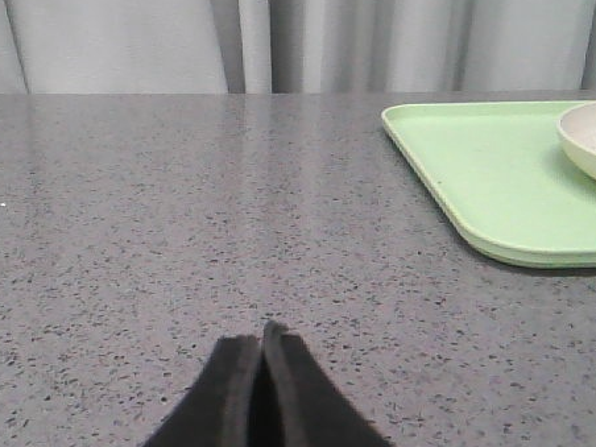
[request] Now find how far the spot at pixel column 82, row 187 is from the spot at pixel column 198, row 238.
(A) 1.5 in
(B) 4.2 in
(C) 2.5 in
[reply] B
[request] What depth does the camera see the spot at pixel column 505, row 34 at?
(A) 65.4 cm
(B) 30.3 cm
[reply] A
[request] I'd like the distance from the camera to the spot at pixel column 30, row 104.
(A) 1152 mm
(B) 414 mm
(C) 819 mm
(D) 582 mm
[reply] D
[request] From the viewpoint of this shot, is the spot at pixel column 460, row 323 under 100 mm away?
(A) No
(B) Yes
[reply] A
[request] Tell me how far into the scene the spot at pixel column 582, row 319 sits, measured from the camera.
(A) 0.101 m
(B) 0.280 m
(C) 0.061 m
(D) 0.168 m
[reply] B
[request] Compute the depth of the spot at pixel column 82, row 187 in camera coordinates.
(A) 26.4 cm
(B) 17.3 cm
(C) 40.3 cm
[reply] C
